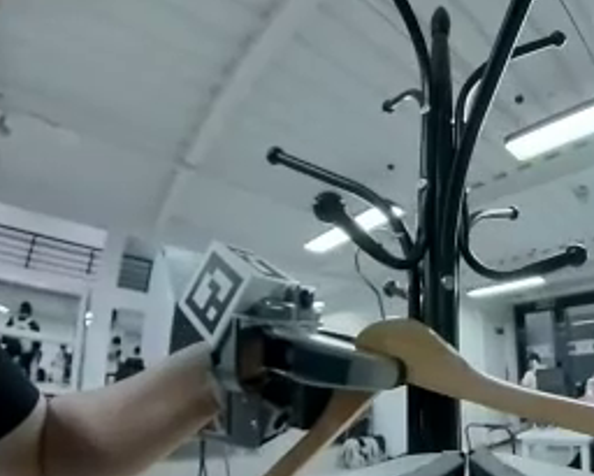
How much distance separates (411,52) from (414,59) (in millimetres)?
51

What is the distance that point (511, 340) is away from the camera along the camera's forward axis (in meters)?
4.141

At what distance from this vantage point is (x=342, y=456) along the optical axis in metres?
4.521

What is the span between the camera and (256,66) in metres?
1.803

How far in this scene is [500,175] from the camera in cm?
252.0

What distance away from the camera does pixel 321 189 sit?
3.273m

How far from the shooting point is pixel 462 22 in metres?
1.487

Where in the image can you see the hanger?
(564, 409)

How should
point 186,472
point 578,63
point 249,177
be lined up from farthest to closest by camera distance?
point 186,472, point 249,177, point 578,63

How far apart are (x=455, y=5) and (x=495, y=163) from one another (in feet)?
4.549

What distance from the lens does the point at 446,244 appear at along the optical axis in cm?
28.2

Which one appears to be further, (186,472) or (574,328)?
(186,472)

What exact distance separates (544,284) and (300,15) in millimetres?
4153

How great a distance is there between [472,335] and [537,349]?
0.981 metres

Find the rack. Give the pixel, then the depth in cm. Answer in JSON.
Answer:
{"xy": [439, 205], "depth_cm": 29.5}

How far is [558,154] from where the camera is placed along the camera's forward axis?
2088mm

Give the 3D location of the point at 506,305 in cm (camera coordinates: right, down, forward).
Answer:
(295.3, 95.5, 434.8)

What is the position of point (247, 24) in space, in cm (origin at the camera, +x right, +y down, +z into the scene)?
(-32.6, -109.1, 184.2)

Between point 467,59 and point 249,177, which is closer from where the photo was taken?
point 467,59
